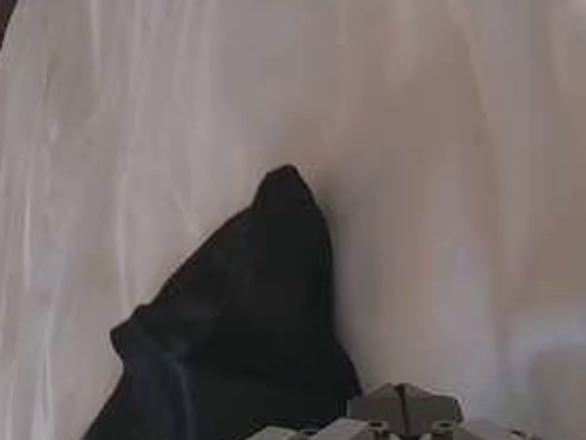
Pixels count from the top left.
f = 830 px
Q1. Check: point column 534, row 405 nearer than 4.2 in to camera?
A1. No

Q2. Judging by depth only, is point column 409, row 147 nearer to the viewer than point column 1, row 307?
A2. Yes

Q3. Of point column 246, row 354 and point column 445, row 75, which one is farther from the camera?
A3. point column 246, row 354

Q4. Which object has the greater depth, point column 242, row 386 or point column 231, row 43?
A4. point column 231, row 43

